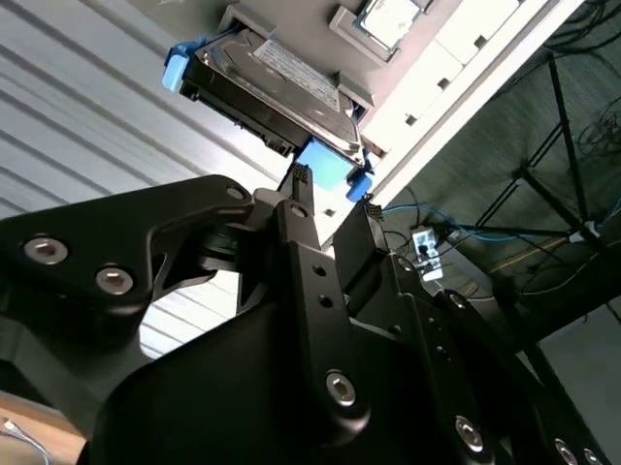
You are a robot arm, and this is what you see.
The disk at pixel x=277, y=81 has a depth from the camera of 20.7cm.
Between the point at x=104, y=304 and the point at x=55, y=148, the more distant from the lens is the point at x=55, y=148.
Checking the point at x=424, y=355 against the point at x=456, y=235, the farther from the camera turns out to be the point at x=456, y=235.
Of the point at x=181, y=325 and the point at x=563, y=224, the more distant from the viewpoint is the point at x=563, y=224.
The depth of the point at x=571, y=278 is 137.2cm.
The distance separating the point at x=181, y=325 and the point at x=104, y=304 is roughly 46.6cm.
